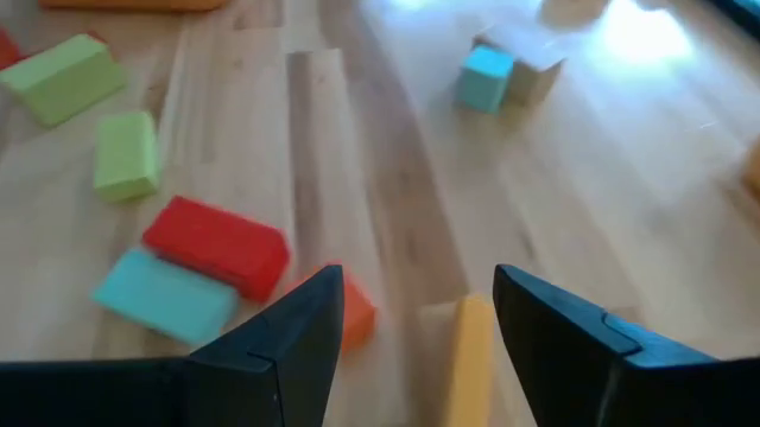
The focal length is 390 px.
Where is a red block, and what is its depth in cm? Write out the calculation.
Position in the image: (204, 237)
Opposite edges: (159, 213), (281, 273)
Span in the image = sqrt((281 - 159)^2 + (273 - 213)^2) = 136 px
Real span: about 6.6 cm
Depth = focal length * real span / span in the image = 390 * 6.6 / 136 = 18.9 cm
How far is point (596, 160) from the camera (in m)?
0.25
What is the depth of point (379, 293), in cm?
19.8
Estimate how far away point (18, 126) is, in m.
0.26
